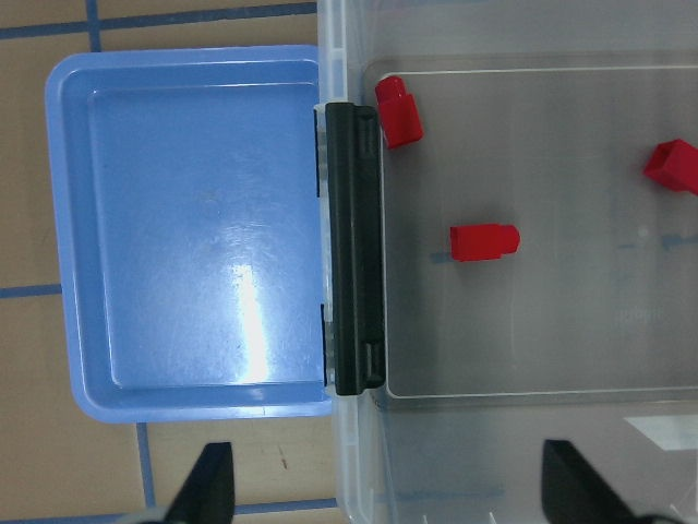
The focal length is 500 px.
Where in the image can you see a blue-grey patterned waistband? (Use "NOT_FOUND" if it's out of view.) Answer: NOT_FOUND
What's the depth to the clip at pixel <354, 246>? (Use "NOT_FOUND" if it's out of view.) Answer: I'd say 0.309m.
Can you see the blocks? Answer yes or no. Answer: Yes
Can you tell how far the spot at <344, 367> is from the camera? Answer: Roughly 0.315m from the viewpoint.
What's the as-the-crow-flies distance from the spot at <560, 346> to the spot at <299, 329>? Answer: Around 0.254m, point to point.
